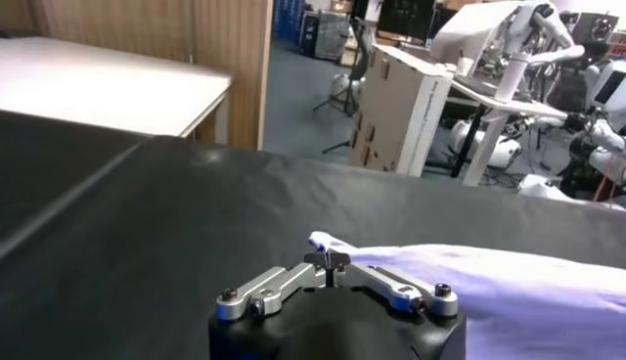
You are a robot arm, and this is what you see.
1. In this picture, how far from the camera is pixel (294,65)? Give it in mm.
5239 mm
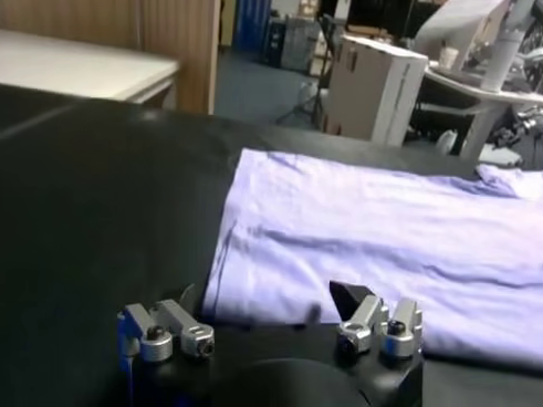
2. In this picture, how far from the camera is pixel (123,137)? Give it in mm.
478 mm
